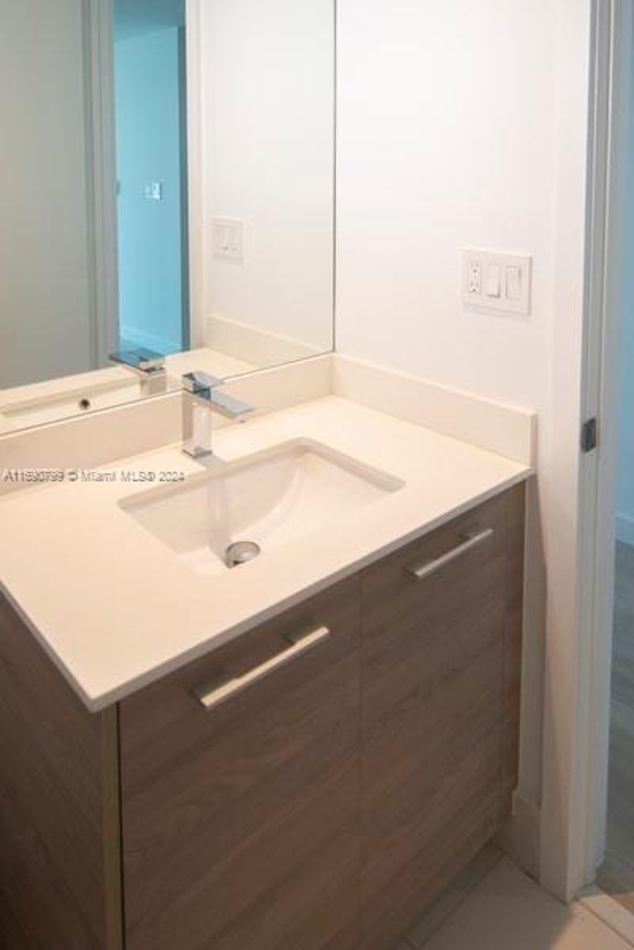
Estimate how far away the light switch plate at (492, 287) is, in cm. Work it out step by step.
Edges: (462, 283), (531, 283)
Physical size ≈ 12.3 cm
Size in the image = 531 - 462 = 69 px
Focal length ≈ 810 px
Distance from the camera = focal length · physical size / size in the image = 810 · 12.3 / 69 = 144.4 cm
